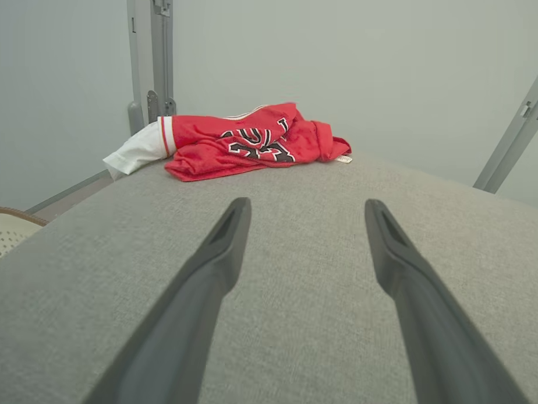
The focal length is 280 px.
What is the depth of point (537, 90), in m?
0.67
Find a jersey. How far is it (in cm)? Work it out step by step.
Pixel: (240, 141)
Edge pixels: (108, 156), (331, 132)
Apparent size = √((331 - 108)² + (156 - 132)²) = 224 px
Real size ≈ 31.7 cm
Distance from the camera = focal length · real size / apparent size = 280 · 31.7 / 224 = 39.6 cm
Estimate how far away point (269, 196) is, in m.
0.35
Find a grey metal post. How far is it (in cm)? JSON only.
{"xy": [156, 56], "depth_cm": 82.8}
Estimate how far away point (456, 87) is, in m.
0.71
